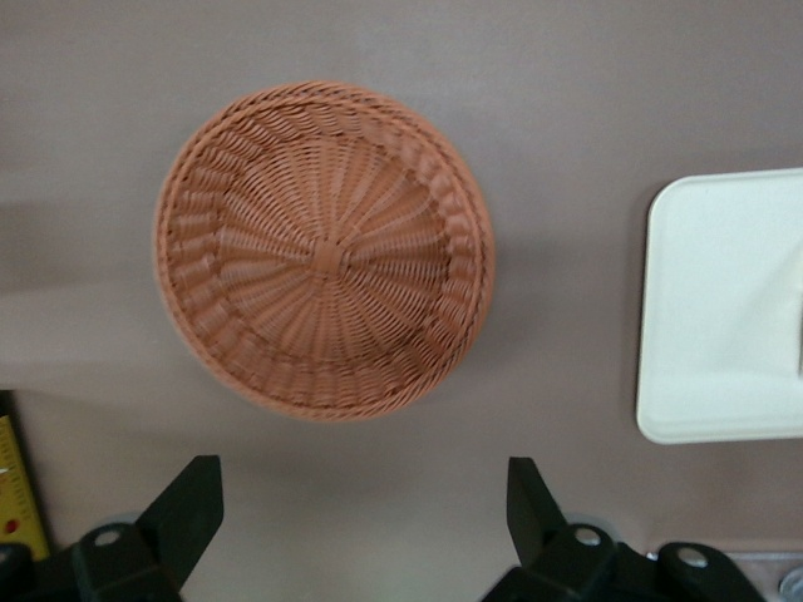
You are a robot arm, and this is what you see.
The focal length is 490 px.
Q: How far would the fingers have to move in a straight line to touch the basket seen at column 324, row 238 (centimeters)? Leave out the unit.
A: 31.1
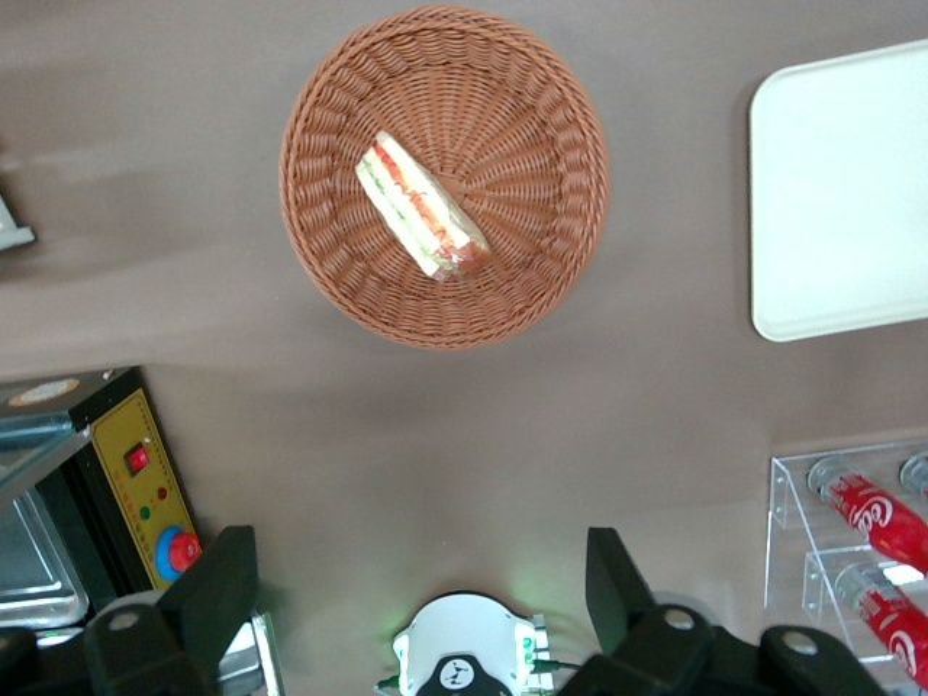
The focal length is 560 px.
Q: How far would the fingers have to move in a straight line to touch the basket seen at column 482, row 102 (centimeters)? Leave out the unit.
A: 45.0
